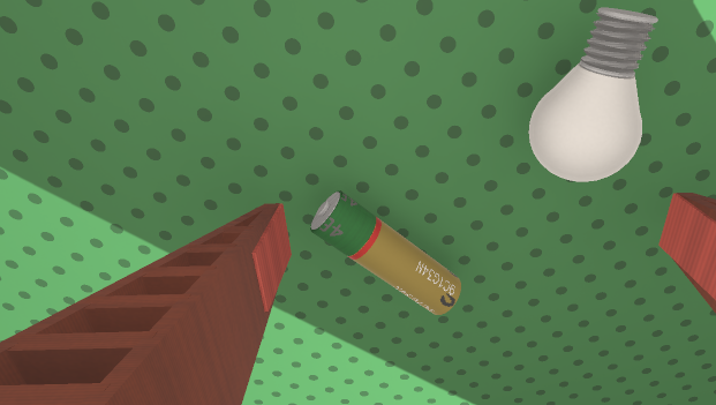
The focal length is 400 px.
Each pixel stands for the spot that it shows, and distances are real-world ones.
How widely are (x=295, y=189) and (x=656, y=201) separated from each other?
0.109m

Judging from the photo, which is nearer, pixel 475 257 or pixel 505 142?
pixel 505 142

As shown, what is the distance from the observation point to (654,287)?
132 millimetres

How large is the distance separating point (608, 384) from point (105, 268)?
199 millimetres

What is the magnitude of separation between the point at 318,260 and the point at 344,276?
1.1cm

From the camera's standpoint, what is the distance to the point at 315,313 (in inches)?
6.02

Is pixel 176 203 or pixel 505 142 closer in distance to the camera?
pixel 505 142

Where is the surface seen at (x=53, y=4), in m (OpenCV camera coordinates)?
(-0.070, -0.047, 0.099)

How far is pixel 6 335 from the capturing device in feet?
0.568

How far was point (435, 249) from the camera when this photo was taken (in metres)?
0.131

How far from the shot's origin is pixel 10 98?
11.4cm

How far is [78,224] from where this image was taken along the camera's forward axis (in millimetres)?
137

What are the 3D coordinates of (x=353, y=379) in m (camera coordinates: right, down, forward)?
(-0.001, 0.073, 0.174)

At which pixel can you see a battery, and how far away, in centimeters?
[385, 253], 11.6 centimeters

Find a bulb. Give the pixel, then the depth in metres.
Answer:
(595, 103), 0.078 metres

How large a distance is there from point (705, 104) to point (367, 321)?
0.413 ft

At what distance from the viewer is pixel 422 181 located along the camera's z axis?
0.382 ft

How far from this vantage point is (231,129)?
0.113 metres
